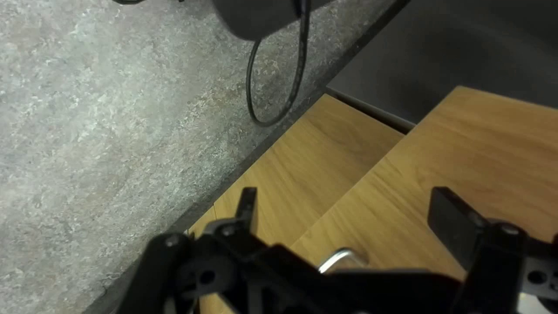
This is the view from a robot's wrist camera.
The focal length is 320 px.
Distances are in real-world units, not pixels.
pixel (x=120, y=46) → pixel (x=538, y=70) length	34 in
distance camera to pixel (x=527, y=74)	19 in
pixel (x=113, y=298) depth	42 in
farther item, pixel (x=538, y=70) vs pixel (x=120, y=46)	Pixel (x=120, y=46)
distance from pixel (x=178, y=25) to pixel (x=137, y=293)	34 in
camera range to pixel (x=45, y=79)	31 in
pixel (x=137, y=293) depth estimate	3 in
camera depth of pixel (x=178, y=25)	33 in
